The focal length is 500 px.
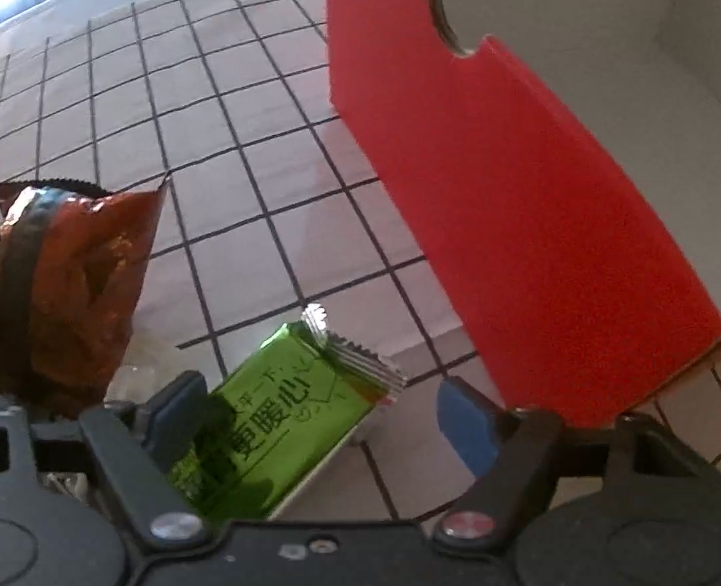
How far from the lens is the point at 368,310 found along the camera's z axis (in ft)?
0.653

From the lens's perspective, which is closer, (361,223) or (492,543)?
(492,543)

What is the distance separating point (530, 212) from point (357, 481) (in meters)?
0.108

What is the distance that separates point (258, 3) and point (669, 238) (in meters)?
0.333

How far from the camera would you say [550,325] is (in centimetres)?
13.2

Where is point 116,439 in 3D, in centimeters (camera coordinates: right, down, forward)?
(-4.1, 2.5, 7.4)

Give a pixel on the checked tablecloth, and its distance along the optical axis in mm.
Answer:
(230, 148), 241 mm

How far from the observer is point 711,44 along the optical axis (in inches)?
10.14

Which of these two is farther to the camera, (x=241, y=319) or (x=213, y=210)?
(x=213, y=210)

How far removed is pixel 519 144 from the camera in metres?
0.117

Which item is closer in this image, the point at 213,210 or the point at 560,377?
the point at 560,377

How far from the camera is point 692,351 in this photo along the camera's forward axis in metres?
0.081

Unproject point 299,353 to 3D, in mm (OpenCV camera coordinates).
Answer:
(-20, 20, 165)

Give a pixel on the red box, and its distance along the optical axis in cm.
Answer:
(508,188), 12.9 cm

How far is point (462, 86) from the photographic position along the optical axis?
0.131 m

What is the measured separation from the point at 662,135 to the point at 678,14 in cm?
12.9

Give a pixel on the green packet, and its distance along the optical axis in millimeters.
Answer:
[283,431], 151 millimeters

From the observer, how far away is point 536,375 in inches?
5.84

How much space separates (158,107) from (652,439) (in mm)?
282

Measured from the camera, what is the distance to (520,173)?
121 millimetres
